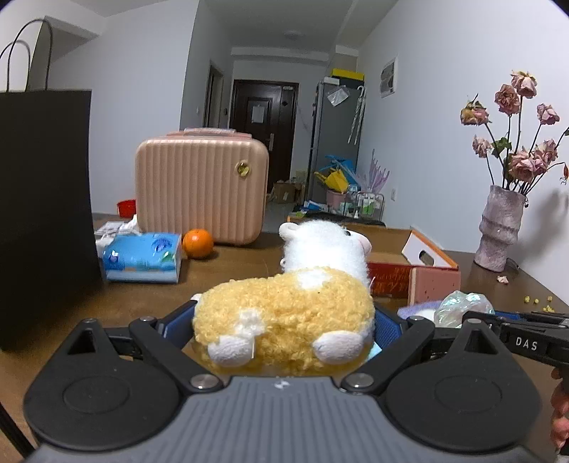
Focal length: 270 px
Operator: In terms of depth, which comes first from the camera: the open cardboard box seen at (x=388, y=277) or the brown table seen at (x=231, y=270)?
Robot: The open cardboard box
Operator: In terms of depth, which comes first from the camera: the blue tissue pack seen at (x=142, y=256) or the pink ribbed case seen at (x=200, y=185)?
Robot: The blue tissue pack
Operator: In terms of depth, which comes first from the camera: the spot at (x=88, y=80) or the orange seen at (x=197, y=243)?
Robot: The orange seen at (x=197, y=243)
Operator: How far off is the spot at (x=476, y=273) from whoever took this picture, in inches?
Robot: 22.3 inches
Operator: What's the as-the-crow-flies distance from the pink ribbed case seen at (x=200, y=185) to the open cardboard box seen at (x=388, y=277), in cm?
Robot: 40.9 centimetres
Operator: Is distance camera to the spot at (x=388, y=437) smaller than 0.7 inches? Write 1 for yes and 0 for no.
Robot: 0
